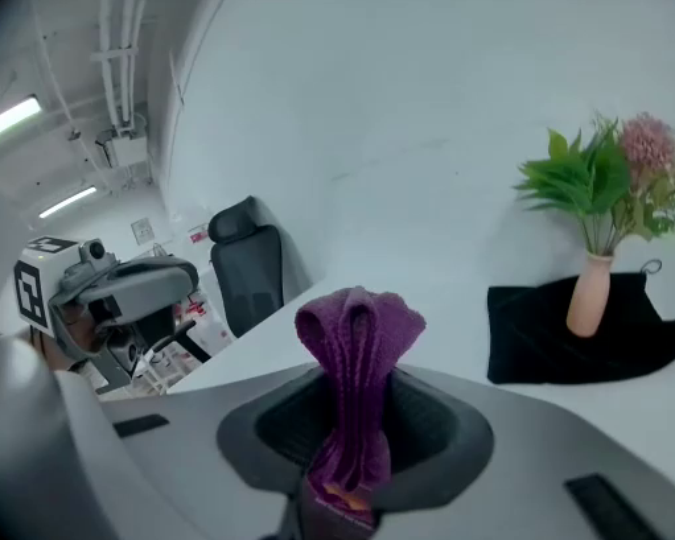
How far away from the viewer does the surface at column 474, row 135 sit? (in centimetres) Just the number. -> 26.1
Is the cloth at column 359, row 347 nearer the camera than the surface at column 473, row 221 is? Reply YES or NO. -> YES
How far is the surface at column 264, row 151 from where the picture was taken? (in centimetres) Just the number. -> 66.4
